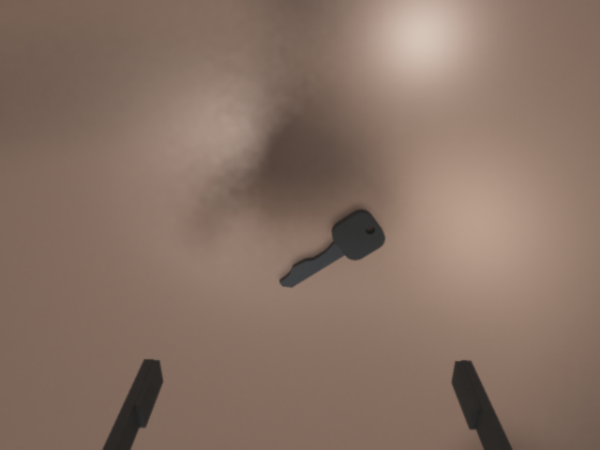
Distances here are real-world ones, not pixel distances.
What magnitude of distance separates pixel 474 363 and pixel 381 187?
0.11m

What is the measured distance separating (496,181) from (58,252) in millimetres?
188

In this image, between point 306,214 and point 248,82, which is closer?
point 248,82

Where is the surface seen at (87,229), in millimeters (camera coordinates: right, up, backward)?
(-91, -2, -198)

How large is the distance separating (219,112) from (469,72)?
3.67 inches

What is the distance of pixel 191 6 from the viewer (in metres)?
0.16

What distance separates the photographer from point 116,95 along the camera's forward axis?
6.82 inches

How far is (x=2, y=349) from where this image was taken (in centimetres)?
22.7

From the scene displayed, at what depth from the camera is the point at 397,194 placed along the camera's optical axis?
19.0 cm

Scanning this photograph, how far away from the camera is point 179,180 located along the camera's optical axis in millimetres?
188

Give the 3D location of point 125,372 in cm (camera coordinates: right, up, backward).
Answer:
(-8.8, -7.4, -23.3)

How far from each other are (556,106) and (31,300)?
238 millimetres

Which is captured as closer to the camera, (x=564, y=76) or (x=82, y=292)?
(x=564, y=76)

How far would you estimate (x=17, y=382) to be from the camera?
23.7cm

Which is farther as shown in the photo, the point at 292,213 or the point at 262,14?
the point at 292,213

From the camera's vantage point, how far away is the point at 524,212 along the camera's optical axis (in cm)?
19.3

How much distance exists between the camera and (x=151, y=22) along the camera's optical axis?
0.532 ft
